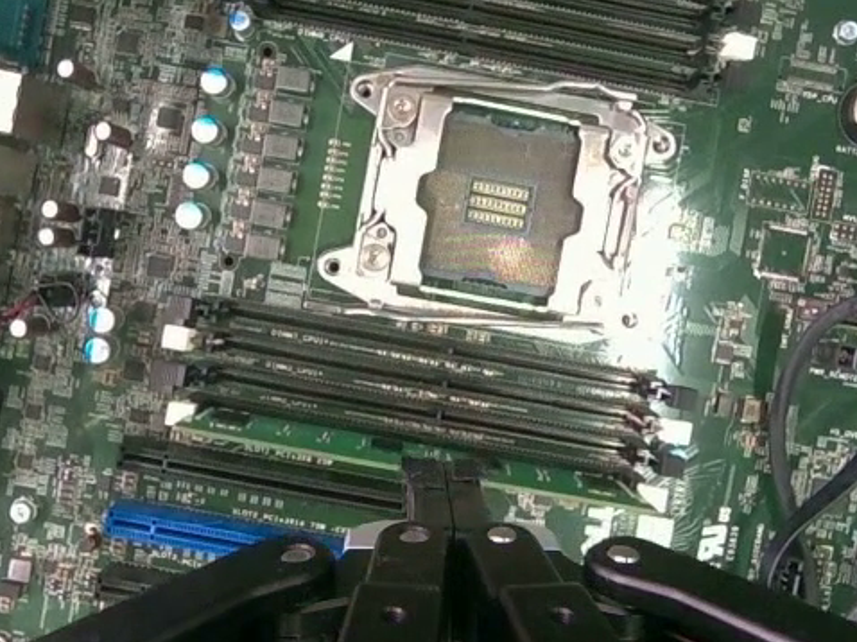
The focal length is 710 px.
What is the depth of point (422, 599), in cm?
8.4
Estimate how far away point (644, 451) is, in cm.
21.1
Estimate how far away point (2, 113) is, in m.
0.190
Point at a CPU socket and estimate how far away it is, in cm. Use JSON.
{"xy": [501, 183], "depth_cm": 21.8}
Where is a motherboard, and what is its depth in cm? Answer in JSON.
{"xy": [406, 174], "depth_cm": 21.4}
